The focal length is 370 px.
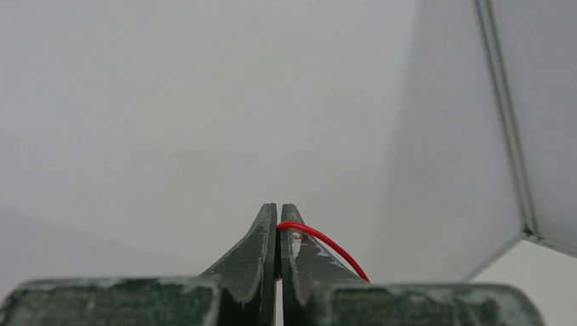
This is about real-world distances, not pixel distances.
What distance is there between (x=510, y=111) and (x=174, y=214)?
818 mm

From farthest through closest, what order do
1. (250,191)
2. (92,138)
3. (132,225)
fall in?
(250,191), (132,225), (92,138)

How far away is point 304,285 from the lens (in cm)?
7.0

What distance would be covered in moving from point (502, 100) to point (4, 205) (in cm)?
103.5

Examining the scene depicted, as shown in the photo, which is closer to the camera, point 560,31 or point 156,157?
point 156,157

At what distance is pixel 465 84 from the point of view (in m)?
0.859

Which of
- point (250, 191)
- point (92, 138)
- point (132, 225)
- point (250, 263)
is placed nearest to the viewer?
point (250, 263)

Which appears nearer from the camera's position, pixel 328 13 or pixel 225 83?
pixel 225 83

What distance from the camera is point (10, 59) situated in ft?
1.675

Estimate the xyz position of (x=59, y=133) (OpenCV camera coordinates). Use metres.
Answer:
(-0.348, -0.044, 0.547)

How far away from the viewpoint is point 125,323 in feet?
0.101

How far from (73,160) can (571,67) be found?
0.945m

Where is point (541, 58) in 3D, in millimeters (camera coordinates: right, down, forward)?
(542, -224, 781)

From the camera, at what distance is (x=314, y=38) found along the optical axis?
2.274 ft

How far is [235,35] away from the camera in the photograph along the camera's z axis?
2.079 ft

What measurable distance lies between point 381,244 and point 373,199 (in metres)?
0.110

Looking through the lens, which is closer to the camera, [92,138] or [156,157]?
[92,138]

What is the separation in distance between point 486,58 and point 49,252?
0.985m

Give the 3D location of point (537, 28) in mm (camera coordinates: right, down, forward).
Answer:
(518, -281, 760)

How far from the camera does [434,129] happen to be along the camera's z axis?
84.0cm

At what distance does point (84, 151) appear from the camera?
56.4 centimetres

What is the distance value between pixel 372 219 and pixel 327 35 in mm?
399

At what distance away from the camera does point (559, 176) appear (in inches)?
34.40
